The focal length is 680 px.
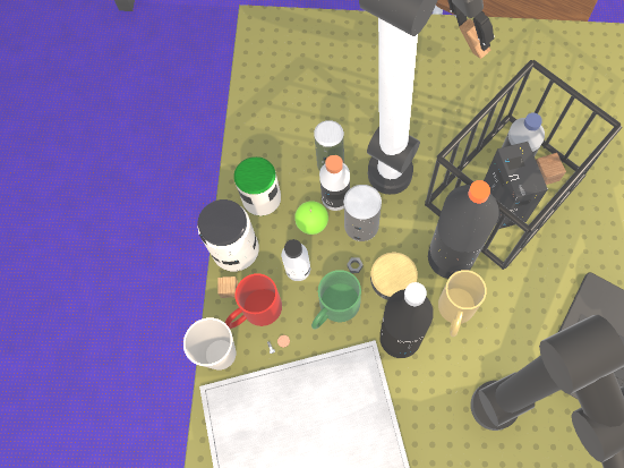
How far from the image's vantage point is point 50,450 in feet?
6.55

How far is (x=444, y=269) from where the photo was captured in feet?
3.95

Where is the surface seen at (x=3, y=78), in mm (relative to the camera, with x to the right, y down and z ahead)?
(-1042, -530, 2433)

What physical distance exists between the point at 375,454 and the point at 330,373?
0.516 ft

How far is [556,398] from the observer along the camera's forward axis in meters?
1.16

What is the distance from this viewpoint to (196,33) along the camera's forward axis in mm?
2466

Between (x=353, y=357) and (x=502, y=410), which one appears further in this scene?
(x=353, y=357)

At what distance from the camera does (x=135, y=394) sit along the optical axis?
203.4cm

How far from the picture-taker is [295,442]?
116.0cm

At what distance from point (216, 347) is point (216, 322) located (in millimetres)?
102

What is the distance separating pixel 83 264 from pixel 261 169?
3.793ft

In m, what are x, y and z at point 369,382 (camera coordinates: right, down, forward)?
(0.102, 0.260, 1.187)

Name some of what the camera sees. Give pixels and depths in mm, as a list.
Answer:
- mug (338, 297): 1242 mm
- box (515, 180): 1140 mm
- can (361, 212): 1171 mm

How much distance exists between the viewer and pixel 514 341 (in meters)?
1.20

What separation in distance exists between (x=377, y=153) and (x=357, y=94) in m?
0.24

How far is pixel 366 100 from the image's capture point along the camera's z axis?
54.64 inches

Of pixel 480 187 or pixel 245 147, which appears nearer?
pixel 480 187
